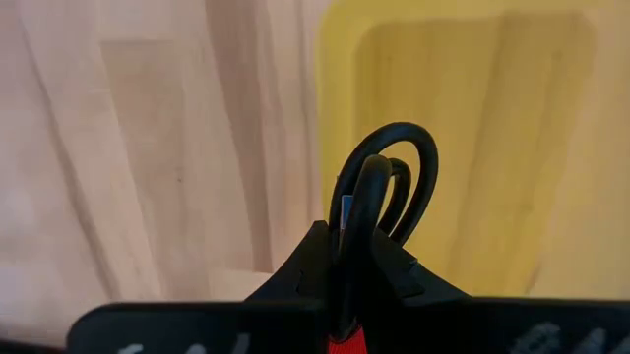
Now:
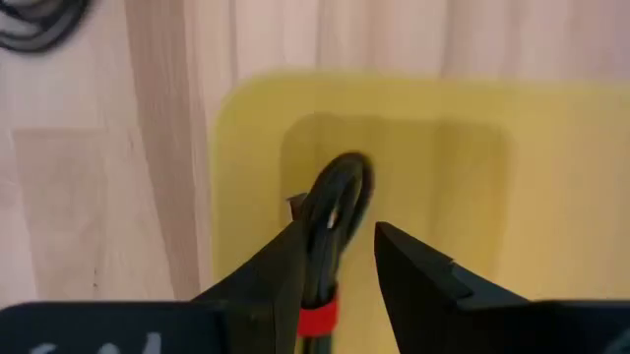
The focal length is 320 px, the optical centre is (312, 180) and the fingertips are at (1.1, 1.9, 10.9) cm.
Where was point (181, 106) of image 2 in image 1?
[247, 13]
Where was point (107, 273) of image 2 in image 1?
[189, 171]
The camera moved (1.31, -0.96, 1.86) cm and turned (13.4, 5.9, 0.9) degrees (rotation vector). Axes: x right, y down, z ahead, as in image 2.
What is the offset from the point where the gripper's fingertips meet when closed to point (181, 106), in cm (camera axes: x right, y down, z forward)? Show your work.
In image 1: (247, 13)
Lens distortion: small
Without the rotation = (247, 13) rotated by (-13.4, -5.9, -0.9) degrees = (217, 98)
Shift in x = 217 − 181 = 36 px
Pixels from centre = 217 − 312 = -95 px
Depth = (focal length × move right − pixels from centre × move ahead) ÷ shift = (320 × 1.31 − (-95) × 1.86) ÷ 36 = (419.2 − (-176.7)) ÷ 36 = 595.9 ÷ 36 = 16.6 cm
Right of the camera = (x − centre x) × depth ÷ focal length = (181 − 312) × 16.6 ÷ 320 = -6.8 cm
Down from the camera = (y − centre y) × depth ÷ focal length = (106 − 180) × 16.6 ÷ 320 = -3.8 cm
From the fingertips = (right, down, depth) − fingertips = (-6.8, -3.8, 16.6) − (1.1, 1.9, 10.9) = (-7.9, -5.7, 5.7) cm
If I closed now, would that point be between the fingertips? no
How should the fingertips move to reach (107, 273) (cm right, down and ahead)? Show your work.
In image 1: (189, 171)
Lens distortion: small
Without the rotation = (189, 171) rotated by (-13.4, -5.9, -0.9) degrees = (147, 251)
Shift in x = 147 − 107 = 40 px
Pixels from centre = 147 − 312 = -165 px
Depth = (focal length × move right − pixels from centre × move ahead) ÷ shift = (320 × 1.31 − (-165) × 1.86) ÷ 40 = (419.2 − (-306.9)) ÷ 40 = 726.1 ÷ 40 = 18.2 cm
Right of the camera ≈ -11.8 cm
Down from the camera ≈ 5.4 cm
From the fingertips = (right, down, depth) − fingertips = (-11.8, 5.4, 18.2) − (1.1, 1.9, 10.9) = (-12.9, 3.5, 7.3) cm
If I closed now, would that point be between the fingertips? no
